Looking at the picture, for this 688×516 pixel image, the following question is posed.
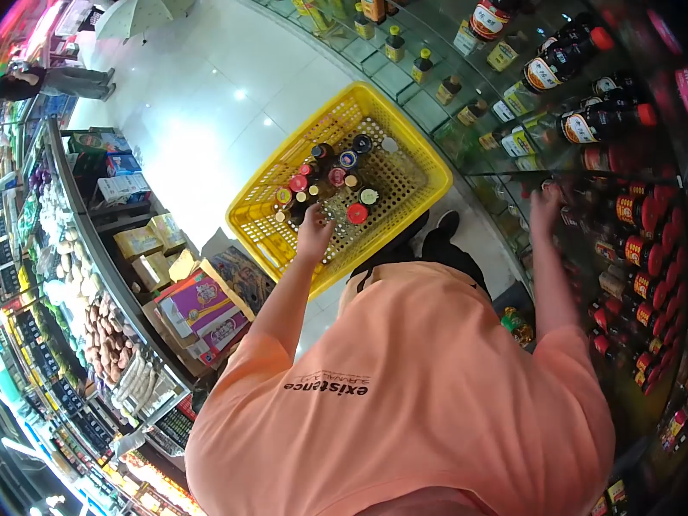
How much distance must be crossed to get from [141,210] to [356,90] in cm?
214.6

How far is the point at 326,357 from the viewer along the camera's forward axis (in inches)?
11.20

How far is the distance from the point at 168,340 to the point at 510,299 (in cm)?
193.3

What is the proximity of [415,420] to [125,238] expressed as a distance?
190.1cm

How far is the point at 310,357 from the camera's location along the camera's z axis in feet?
0.990

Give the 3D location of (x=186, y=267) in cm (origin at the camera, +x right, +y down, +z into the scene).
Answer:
(-92.8, 5.4, 136.3)

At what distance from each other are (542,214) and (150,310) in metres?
1.684

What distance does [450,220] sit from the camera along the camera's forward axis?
1.419m

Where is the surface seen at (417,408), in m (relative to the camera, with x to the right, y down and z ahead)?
(0.071, 0.141, 0.213)

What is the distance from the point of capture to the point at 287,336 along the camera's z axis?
19.13 inches

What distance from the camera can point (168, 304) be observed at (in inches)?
43.44

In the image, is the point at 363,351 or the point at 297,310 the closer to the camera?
the point at 363,351

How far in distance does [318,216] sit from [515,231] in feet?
3.669

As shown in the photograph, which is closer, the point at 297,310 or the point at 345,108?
the point at 297,310

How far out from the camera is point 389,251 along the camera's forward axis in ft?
3.187

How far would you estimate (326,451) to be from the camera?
0.597ft

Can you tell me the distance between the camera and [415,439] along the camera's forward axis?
0.183m

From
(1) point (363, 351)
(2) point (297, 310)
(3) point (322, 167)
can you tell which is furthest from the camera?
(3) point (322, 167)

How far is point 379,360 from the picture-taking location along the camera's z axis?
0.901ft

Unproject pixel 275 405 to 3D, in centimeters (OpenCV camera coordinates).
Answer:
(-6.9, 15.0, 23.2)

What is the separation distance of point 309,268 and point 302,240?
0.088 meters

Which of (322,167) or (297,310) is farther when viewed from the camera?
(322,167)

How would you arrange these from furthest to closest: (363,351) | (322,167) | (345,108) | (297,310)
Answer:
(322,167)
(345,108)
(297,310)
(363,351)
